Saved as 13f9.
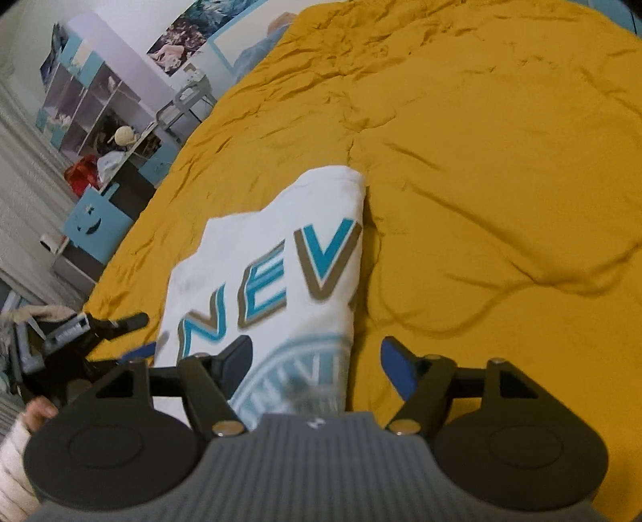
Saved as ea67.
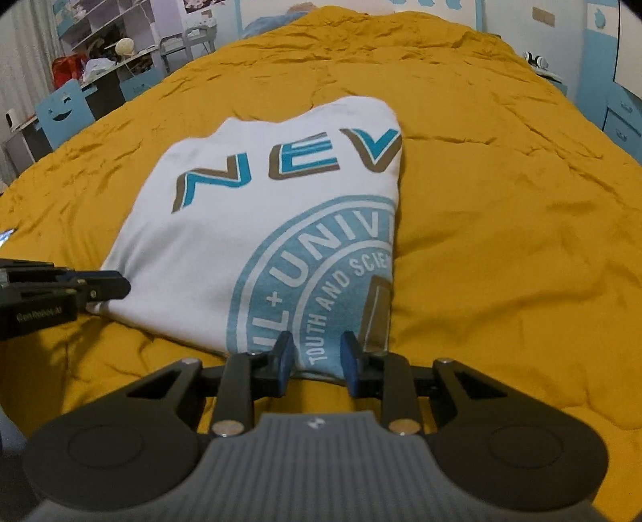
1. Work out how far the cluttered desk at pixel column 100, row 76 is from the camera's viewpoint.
about 55.5 inches
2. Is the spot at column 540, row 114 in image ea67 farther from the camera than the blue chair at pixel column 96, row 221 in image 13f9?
nope
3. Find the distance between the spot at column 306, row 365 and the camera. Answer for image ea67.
about 5.3 inches
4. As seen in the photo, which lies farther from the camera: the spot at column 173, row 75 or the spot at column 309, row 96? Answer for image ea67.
the spot at column 173, row 75
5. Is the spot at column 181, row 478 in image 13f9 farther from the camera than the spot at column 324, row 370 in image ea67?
nope
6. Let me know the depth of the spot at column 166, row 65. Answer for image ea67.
about 56.0 inches
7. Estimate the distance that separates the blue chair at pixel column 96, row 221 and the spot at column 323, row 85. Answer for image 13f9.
about 66.2 inches
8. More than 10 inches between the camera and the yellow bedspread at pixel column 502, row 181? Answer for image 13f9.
nope
